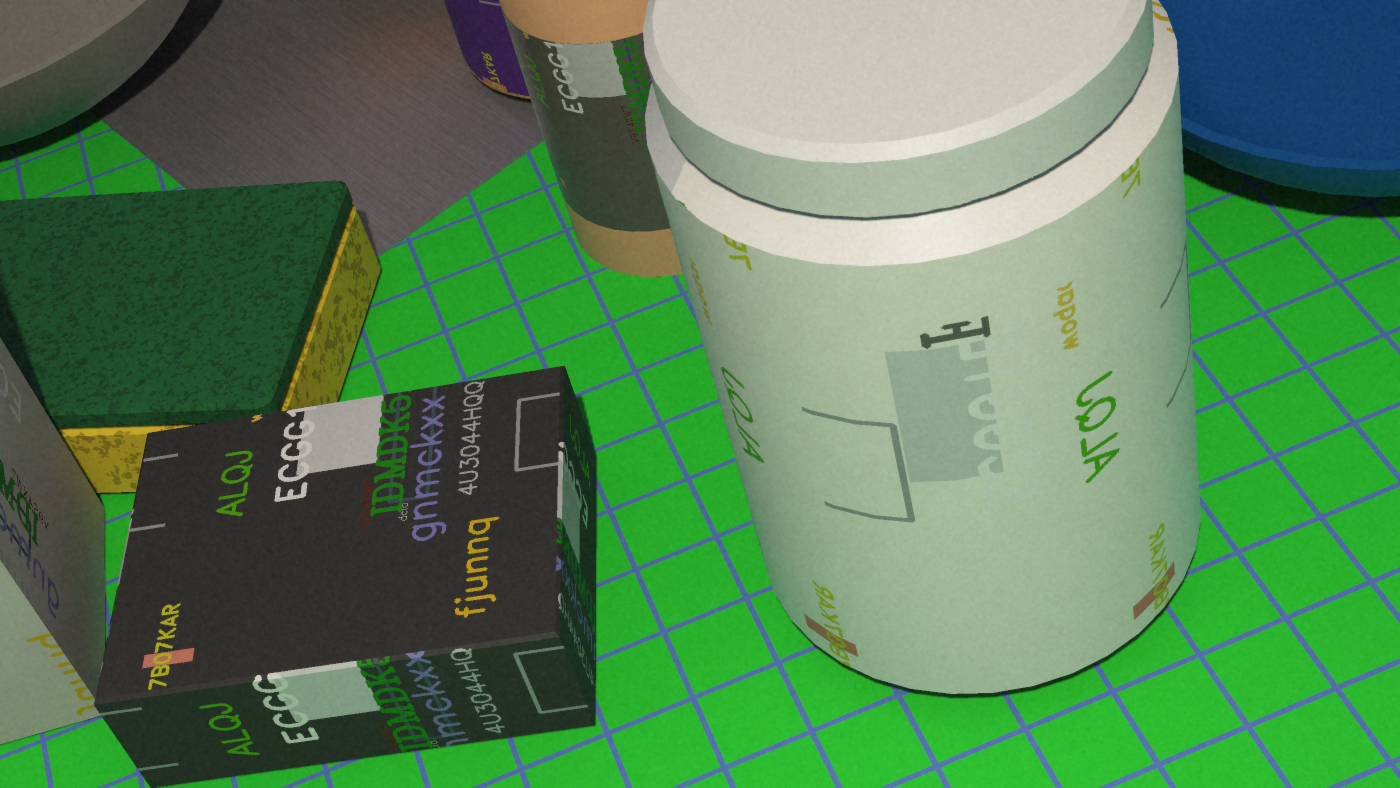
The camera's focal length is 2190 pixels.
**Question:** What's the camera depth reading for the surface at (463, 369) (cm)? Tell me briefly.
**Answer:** 51.5 cm.

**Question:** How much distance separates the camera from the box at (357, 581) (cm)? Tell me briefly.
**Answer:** 43.4 cm from the camera.

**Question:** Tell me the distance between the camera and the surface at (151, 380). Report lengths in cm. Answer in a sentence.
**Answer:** It's about 48.9 cm away.

